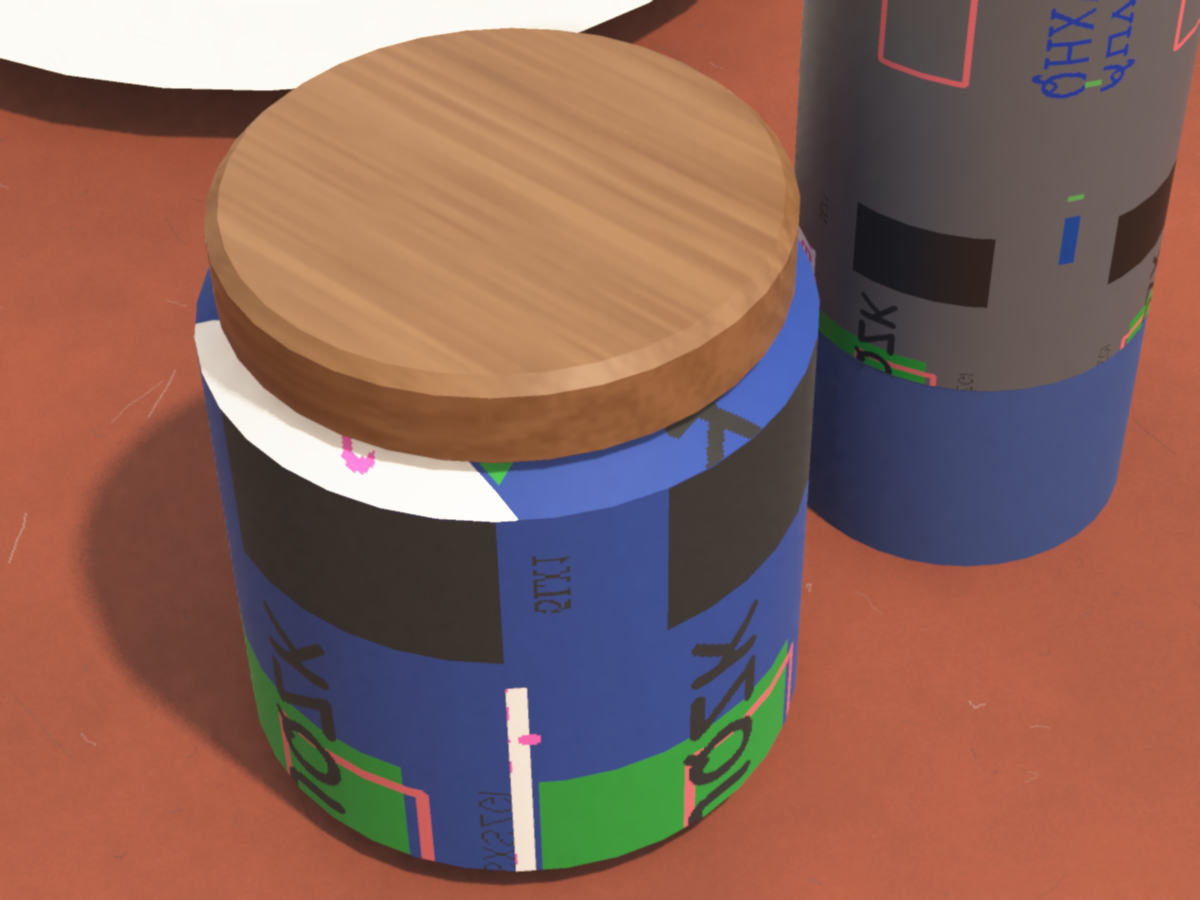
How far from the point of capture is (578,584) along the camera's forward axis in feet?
1.05

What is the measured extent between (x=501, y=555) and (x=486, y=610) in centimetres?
1.1

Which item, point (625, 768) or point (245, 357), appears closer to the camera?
point (245, 357)

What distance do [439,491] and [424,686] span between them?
3.6 centimetres

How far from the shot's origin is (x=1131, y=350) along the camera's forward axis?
399 mm

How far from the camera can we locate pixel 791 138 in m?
0.50

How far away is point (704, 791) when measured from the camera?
0.36m

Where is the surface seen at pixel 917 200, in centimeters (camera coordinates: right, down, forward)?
(4.7, -3.7, 36.5)

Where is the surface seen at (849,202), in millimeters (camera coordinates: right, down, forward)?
(38, -38, 374)

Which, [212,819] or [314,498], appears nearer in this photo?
[314,498]

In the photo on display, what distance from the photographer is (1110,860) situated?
0.37 meters

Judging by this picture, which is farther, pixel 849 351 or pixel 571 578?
pixel 849 351

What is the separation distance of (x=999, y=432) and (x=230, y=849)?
13.8cm

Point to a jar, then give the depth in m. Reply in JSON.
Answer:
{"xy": [513, 440], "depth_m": 0.307}

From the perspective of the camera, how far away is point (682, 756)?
355mm

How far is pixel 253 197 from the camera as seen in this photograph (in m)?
0.33

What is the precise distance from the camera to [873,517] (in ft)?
1.35

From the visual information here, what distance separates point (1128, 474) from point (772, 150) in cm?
12.6
